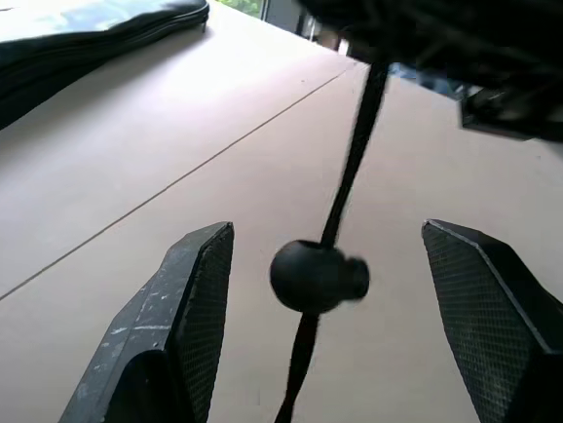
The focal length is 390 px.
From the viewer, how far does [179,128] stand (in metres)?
0.349

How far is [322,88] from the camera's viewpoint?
49.5 centimetres

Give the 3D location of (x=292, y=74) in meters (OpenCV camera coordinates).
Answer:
(0.015, -0.183, 0.506)

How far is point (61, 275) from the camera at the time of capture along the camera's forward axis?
0.212 m

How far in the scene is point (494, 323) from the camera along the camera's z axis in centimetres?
6.8

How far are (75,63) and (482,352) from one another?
0.391 meters

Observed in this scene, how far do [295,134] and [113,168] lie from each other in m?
0.177

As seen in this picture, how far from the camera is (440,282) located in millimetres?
96

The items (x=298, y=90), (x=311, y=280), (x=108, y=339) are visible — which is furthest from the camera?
(x=298, y=90)

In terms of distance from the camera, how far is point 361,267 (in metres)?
0.104

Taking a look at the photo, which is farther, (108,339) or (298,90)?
(298,90)

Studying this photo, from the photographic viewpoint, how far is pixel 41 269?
212mm

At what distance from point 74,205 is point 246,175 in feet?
0.419

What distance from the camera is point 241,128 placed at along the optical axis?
374 mm

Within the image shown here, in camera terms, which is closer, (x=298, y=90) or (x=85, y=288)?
(x=85, y=288)

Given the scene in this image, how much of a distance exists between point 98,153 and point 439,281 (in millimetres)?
278

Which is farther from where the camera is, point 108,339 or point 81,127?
point 81,127

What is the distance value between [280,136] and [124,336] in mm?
329

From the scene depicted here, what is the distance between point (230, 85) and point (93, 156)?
7.81 inches

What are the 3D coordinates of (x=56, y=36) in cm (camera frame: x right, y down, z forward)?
(-19.3, -15.0, 32.6)

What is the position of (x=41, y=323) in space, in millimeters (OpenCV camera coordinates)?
(-118, 55, 190)

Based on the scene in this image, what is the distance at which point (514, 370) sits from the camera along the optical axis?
6.1 centimetres

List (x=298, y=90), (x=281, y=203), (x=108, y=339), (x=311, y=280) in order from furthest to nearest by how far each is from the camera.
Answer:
(x=298, y=90)
(x=281, y=203)
(x=311, y=280)
(x=108, y=339)
